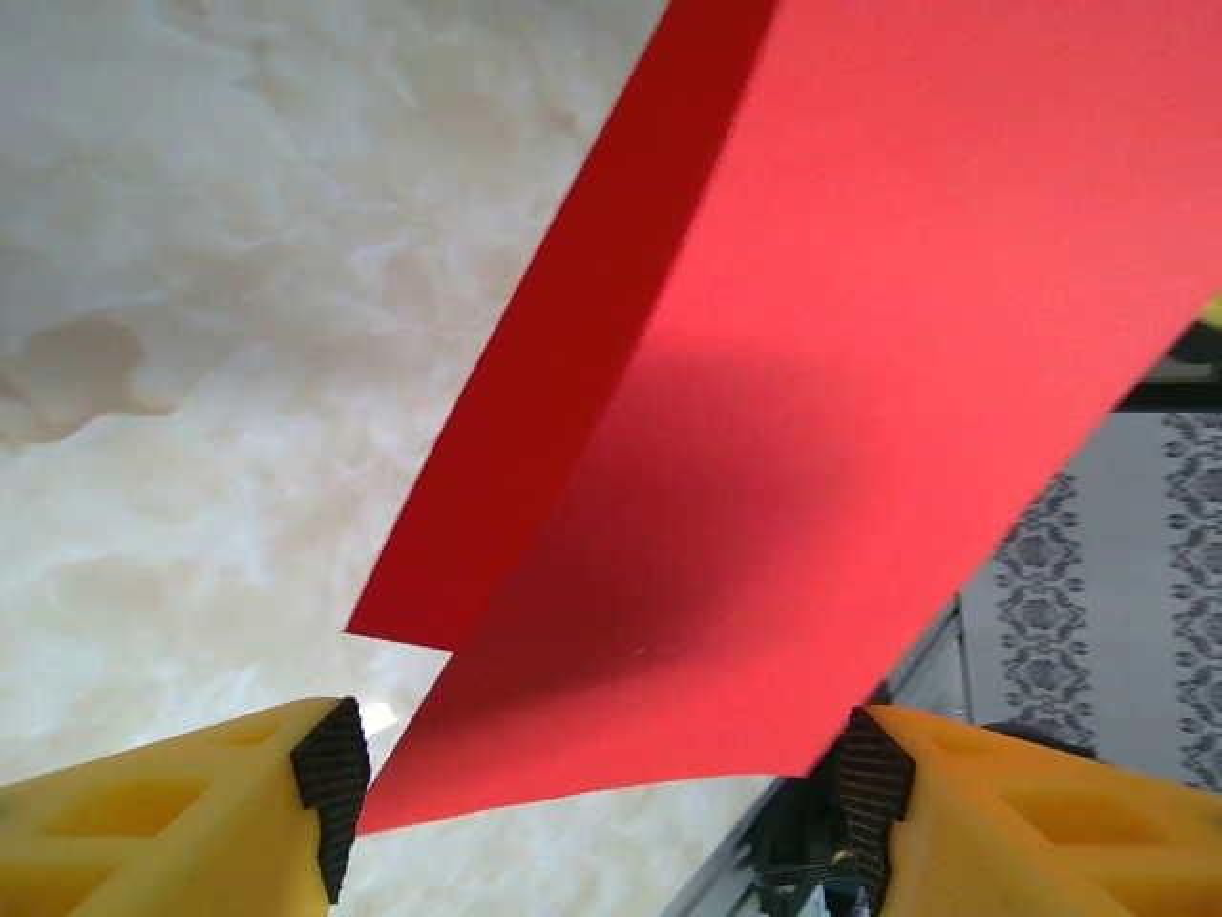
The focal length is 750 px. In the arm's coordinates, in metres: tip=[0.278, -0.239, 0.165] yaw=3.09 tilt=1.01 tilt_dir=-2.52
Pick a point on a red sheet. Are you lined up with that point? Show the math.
Red sheet: pixel (881, 243)
Going straight down, the gripper lands at: (498, 716)
Gap right in the image ~ 0.007 m
Gap up in the image ~ 0.058 m
Image right, in the arm's axes = (cos(yaw), sin(yaw)) = (cos(3.09), sin(3.09)) = (-0.999, 0.052)
Image up, in the arm's axes = (-sin(yaw), cos(yaw)) = (-0.052, -0.999)
Move = gap right * image right + gap up * image up = 0.007 * (-0.999, 0.052) + 0.058 * (-0.052, -0.999) = (-0.010, -0.058) m
Goal = tip + move = (0.278, -0.239) + (-0.010, -0.058) = (0.268, -0.297) m
Distance to move = sqrt((-0.010)**2 + (-0.058)**2) = 0.059 m
Lined up (within 0.02 m)? 0.059 >= 0.02, so no
